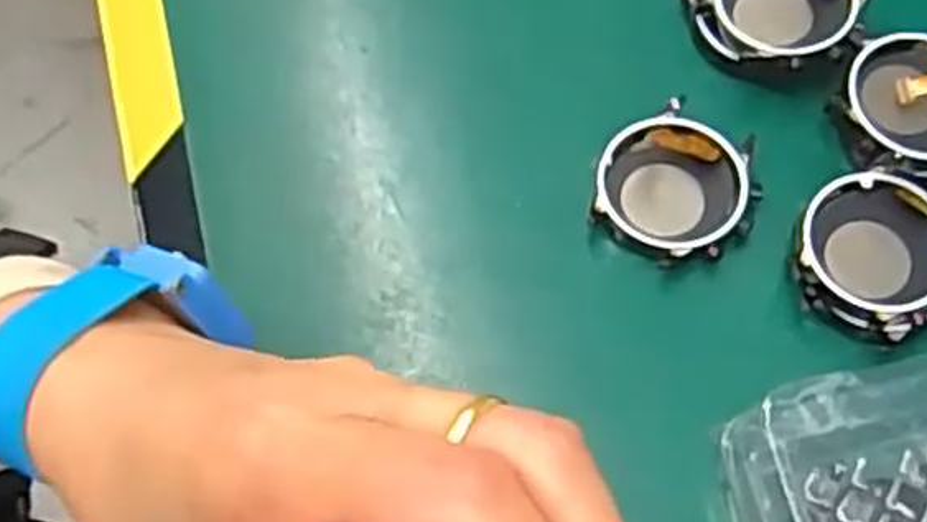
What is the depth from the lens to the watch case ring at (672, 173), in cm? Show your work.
Opposite edges: (673, 99), (673, 266)
Real size across the line of sight ≈ 5.0 cm
Size in the image = 266 - 99 = 167 px
Focal length ≈ 1110 px
Distance from the camera = focal length × real size / size in the image = 1110 × 5.0 / 167 = 33.2 cm
